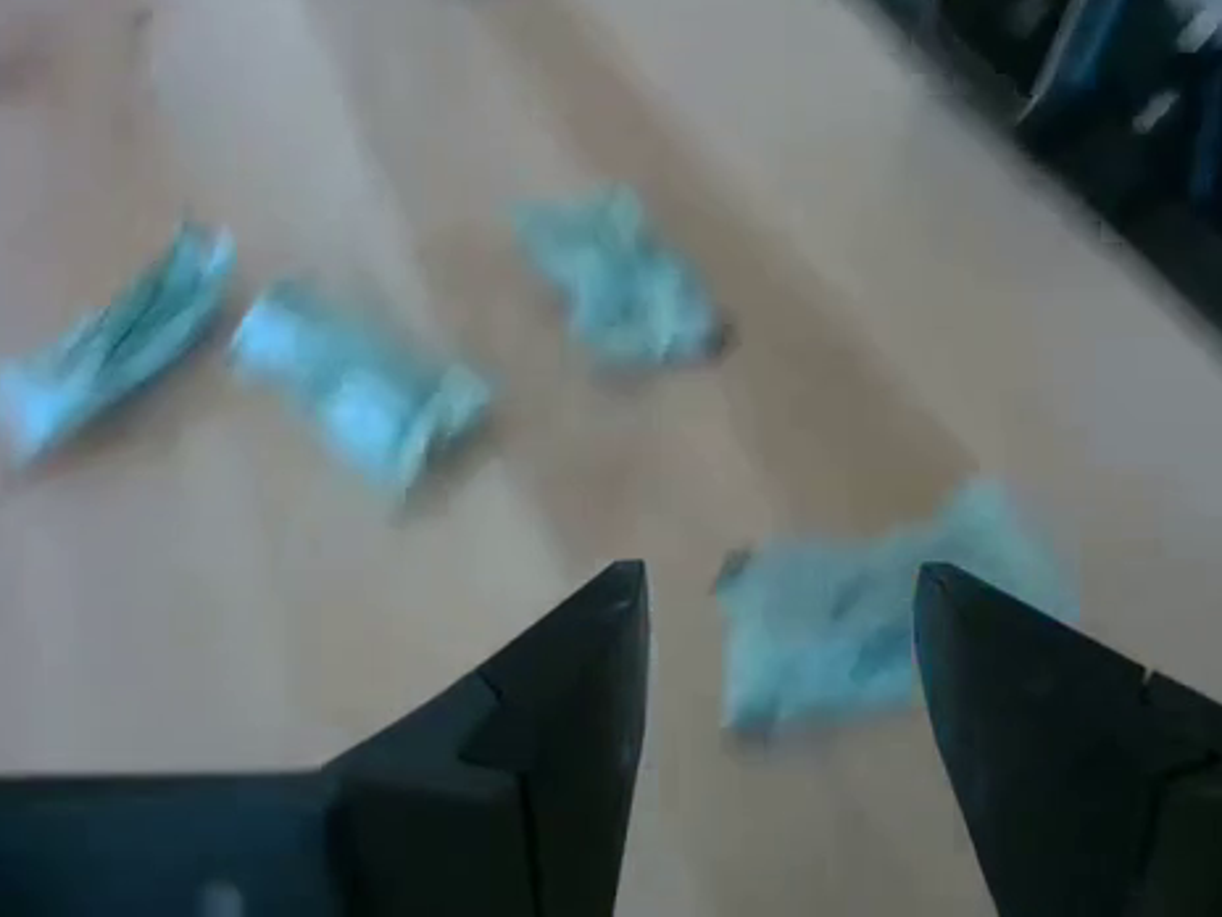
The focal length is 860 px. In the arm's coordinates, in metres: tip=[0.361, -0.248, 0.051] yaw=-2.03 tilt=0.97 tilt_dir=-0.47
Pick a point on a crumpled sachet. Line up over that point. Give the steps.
Crumpled sachet: pixel (859, 623)
Spot straight below the gripper: (768, 695)
Gap right in the picture ≈ 0.016 m
Gap up in the picture ≈ 0.011 m
Picture right, in the arm's axes = (cos(yaw), sin(yaw)) = (cos(-2.03), sin(-2.03)) = (-0.443, -0.896)
Picture up, in the arm's axes = (-sin(yaw), cos(yaw)) = (0.896, -0.443)
Move = gap right * picture right + gap up * picture up = 0.016 * (-0.443, -0.896) + 0.011 * (0.896, -0.443) = (0.003, -0.019) m
New position = tip + move = (0.361, -0.248) + (0.003, -0.019) = (0.364, -0.267) m
Length of the move = sqrt(0.003^2 + (-0.019)^2) = 0.019 m
Lined up before the move (within 0.02 m)? 0.019 < 0.02, so yes
